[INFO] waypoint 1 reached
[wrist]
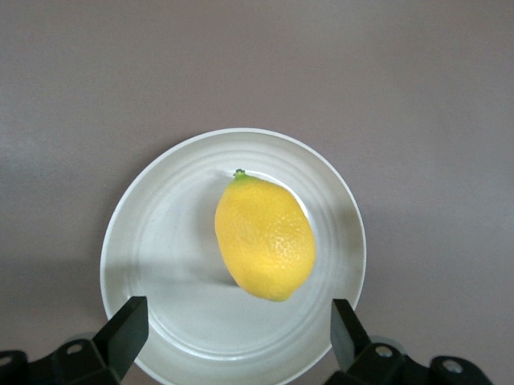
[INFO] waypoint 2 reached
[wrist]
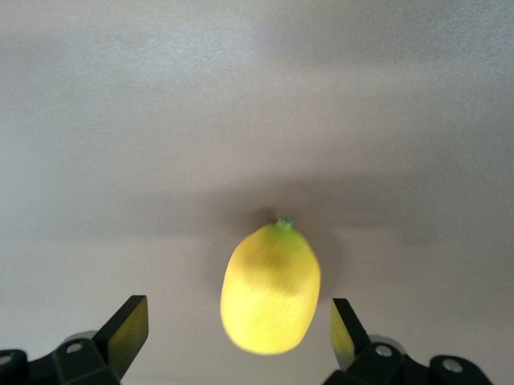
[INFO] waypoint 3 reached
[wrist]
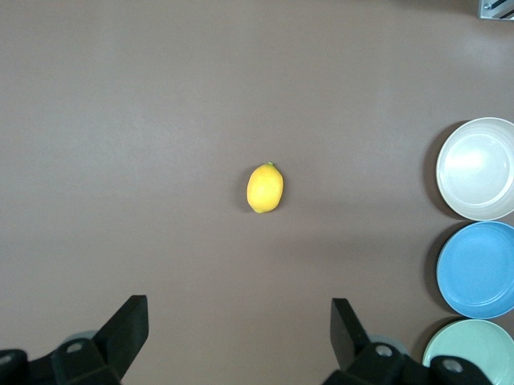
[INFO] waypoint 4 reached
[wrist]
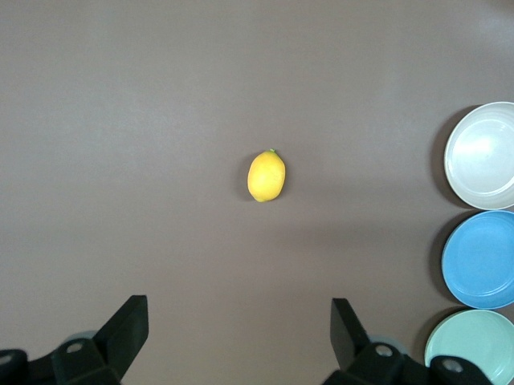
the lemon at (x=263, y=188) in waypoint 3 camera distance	21 inches.
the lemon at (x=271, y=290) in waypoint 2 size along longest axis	3 inches.
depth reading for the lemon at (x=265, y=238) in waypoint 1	7 inches.
